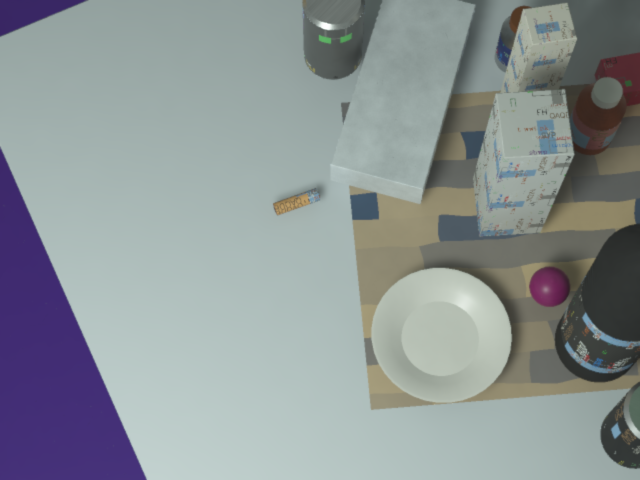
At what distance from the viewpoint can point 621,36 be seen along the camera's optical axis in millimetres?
1515

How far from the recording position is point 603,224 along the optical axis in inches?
56.49

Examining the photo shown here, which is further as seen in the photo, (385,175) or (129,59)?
(129,59)

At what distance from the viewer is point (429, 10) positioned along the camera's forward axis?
1.478 metres

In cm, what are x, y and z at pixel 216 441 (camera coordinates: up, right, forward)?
(-20.6, -10.6, 135.4)

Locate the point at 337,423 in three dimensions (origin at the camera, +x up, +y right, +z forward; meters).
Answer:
(-0.189, 0.018, 1.360)

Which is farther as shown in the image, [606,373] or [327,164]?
[327,164]

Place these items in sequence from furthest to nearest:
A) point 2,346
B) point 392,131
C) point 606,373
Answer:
1. point 2,346
2. point 392,131
3. point 606,373

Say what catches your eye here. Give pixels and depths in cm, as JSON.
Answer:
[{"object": "box", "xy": [402, 97], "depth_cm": 144.1}]

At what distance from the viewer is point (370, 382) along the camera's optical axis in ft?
4.511

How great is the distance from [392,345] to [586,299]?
9.29 inches

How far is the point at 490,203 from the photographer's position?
1340mm

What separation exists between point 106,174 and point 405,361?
0.388 m

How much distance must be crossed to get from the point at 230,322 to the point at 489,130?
33.8 cm

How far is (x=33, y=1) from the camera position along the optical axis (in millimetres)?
2537

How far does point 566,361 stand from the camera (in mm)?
1366

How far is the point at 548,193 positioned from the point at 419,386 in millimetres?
236

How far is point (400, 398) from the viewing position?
1.369m
